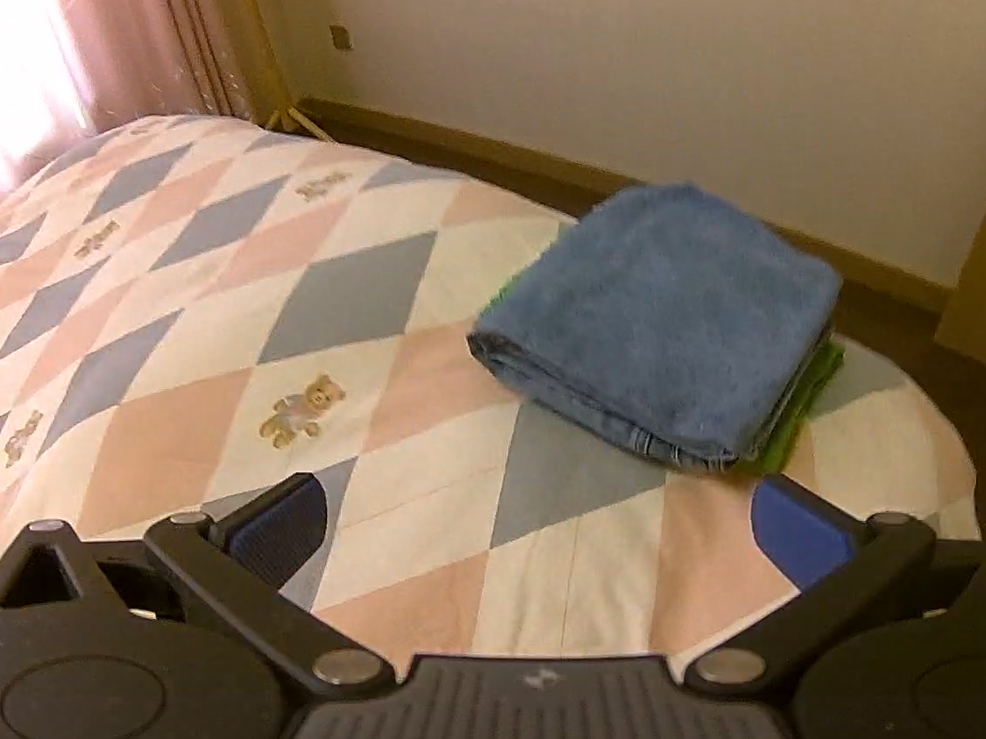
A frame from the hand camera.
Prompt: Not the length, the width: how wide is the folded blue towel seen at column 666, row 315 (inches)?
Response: 9.9 inches

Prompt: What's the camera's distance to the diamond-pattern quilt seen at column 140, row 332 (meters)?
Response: 0.565 meters

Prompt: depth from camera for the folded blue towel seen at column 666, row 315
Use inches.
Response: 19.3 inches

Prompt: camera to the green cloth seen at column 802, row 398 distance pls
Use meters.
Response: 0.469 meters

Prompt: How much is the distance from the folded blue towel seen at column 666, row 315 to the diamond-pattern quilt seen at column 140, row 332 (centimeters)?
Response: 50.3 centimeters

